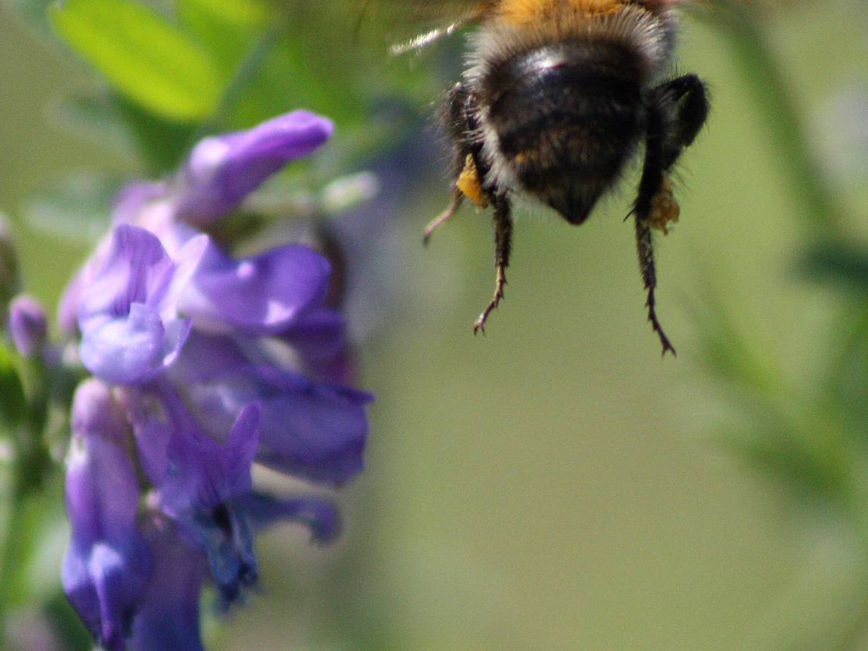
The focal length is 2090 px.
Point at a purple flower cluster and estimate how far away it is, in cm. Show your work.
Location: (199, 394)
Edges: (149, 650), (252, 130)
Size in pixels = sqrt((252 - 149)^2 + (650 - 130)^2) = 530 px
Actual size: about 2.4 cm
Depth = focal length * actual size / size in pixels = 2090 * 2.4 / 530 = 9.5 cm
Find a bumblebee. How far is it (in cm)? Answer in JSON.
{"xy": [562, 76], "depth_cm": 10.0}
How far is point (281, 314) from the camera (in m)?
0.10
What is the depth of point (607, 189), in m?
0.10
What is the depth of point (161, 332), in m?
0.09
